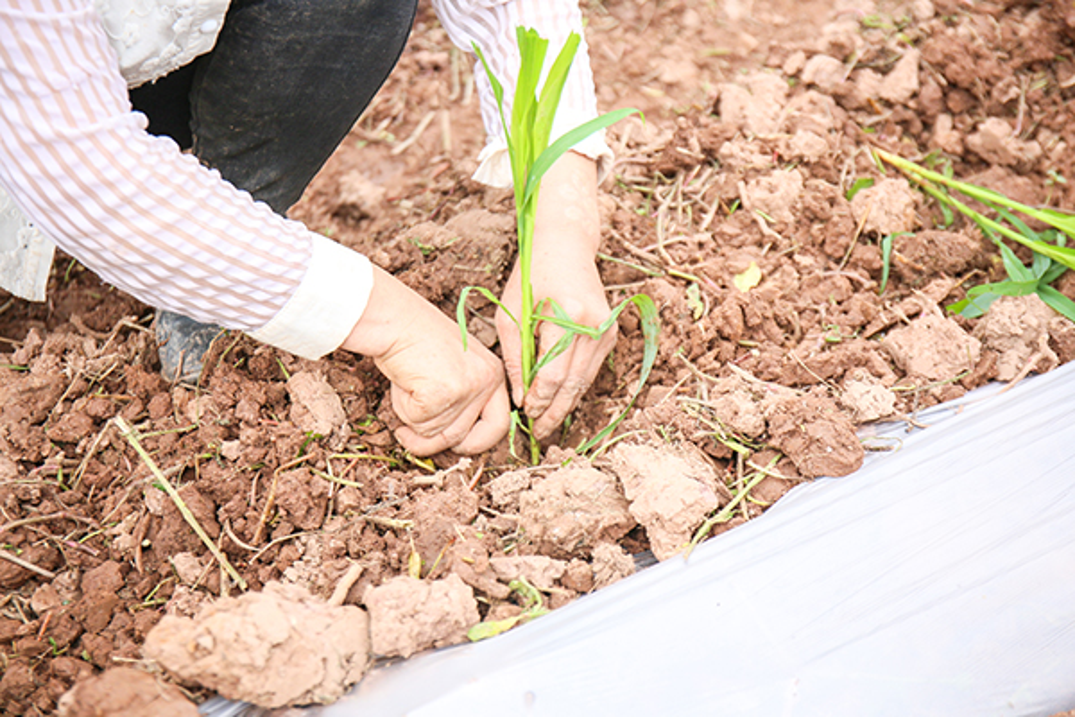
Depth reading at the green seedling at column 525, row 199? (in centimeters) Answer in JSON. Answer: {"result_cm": 78.9}
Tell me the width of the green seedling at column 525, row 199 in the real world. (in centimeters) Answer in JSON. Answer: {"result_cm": 11.6}
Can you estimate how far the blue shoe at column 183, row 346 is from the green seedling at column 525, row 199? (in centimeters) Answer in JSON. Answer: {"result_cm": 34.1}
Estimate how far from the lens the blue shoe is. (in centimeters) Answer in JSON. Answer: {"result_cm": 91.3}
